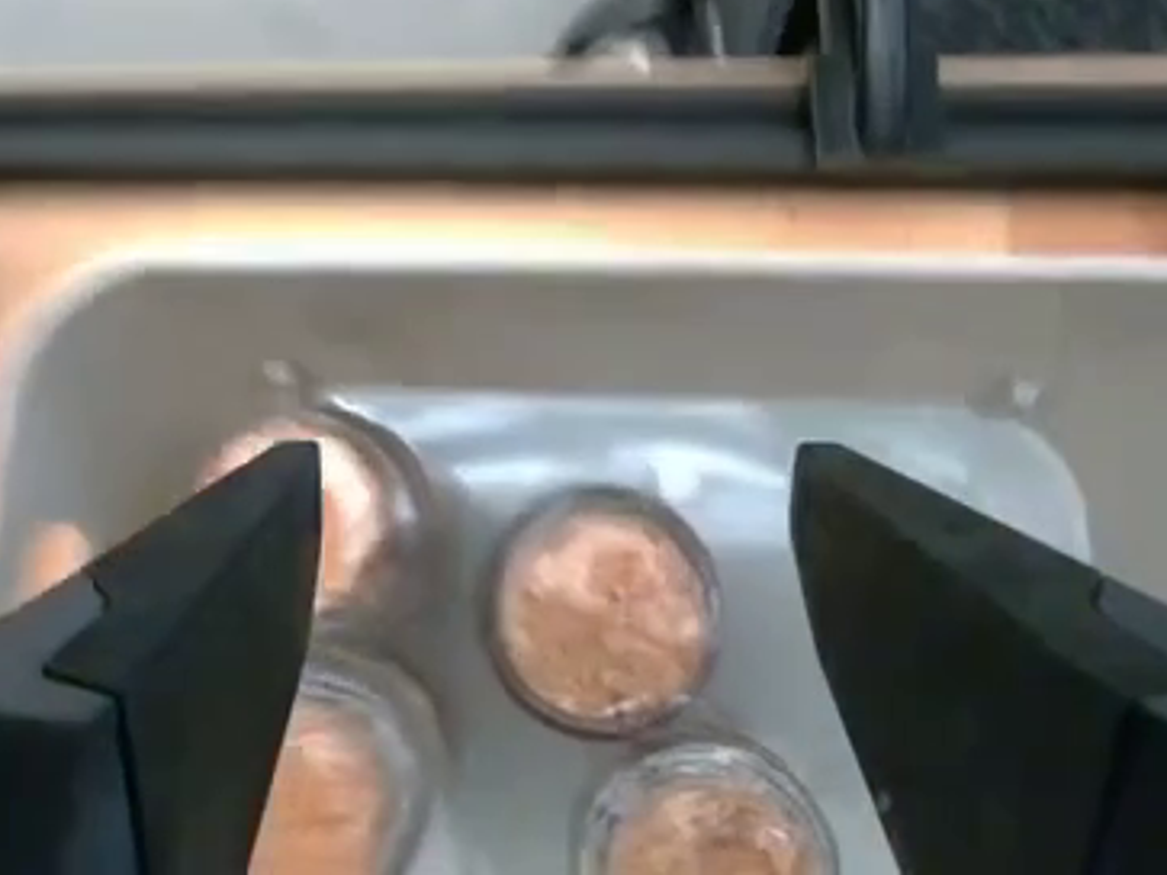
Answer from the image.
The real-world width of the round tan-lidded jar @ (606, 590) is close to 34 mm.
